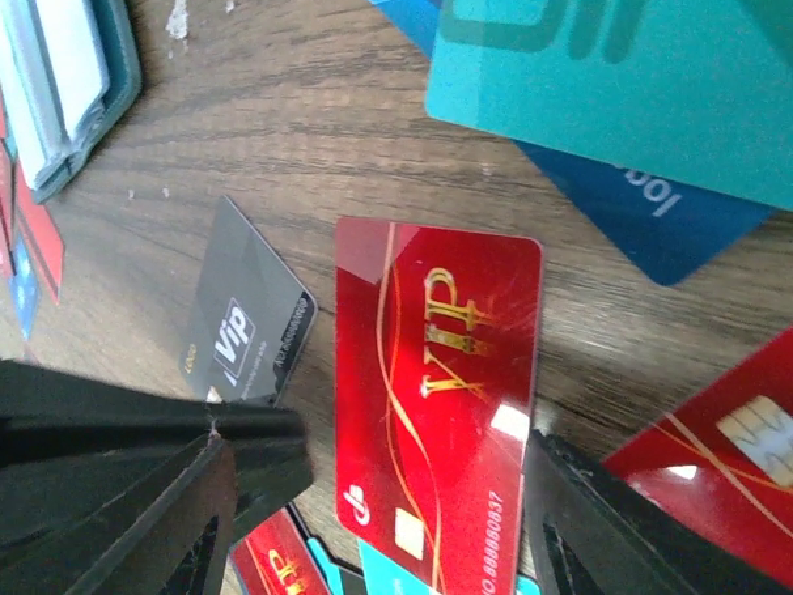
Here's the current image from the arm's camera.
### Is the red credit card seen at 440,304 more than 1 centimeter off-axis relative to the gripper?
yep

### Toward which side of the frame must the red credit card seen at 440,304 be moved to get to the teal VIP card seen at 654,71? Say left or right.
right

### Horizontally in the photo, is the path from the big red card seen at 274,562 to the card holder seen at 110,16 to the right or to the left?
left

